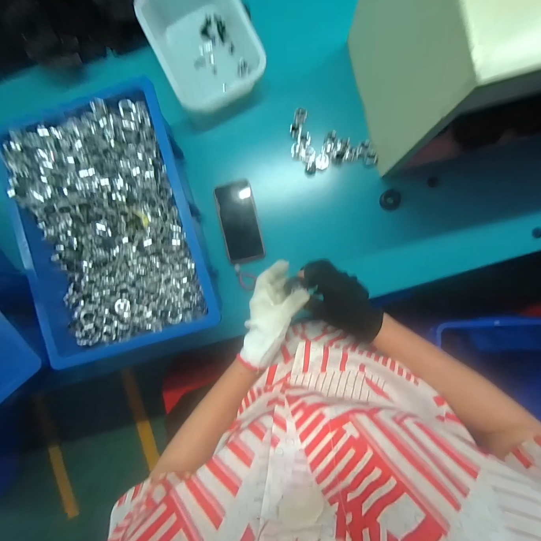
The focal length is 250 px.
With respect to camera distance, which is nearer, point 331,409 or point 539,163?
point 331,409

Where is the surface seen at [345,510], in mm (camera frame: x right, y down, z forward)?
(49, 158, 164)

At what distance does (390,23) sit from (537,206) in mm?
464

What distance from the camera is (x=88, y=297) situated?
51.1 centimetres

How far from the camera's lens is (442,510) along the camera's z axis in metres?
0.162

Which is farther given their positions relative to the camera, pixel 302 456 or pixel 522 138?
pixel 522 138

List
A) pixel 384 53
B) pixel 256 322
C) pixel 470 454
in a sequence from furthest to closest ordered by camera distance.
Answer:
pixel 384 53 → pixel 256 322 → pixel 470 454

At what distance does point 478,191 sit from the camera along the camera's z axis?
0.528m

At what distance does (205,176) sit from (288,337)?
0.396m

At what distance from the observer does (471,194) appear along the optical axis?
531 millimetres

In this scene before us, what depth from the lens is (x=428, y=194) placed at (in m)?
0.530

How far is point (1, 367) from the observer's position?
685 mm

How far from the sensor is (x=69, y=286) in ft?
1.665

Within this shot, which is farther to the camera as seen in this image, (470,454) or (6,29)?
(6,29)

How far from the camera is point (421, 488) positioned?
0.175 metres

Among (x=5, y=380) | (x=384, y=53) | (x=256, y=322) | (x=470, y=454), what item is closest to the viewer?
(x=470, y=454)

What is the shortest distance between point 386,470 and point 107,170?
0.597 metres

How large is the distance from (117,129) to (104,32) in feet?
0.968

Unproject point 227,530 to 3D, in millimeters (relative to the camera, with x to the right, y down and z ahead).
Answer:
(-30, 182, 175)

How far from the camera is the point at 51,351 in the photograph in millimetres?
454

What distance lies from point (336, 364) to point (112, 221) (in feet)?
1.591

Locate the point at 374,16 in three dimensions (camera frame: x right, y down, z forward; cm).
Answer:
(18.2, -44.6, 43.8)

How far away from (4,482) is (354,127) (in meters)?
2.260
